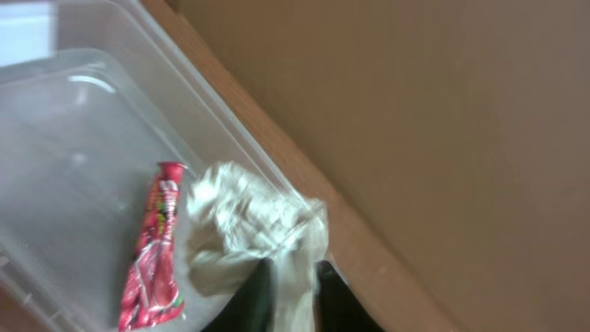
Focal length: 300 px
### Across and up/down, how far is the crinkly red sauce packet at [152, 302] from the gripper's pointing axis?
Left: 11.8 cm and down: 13.7 cm

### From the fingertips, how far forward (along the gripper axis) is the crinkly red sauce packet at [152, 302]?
10.0 cm

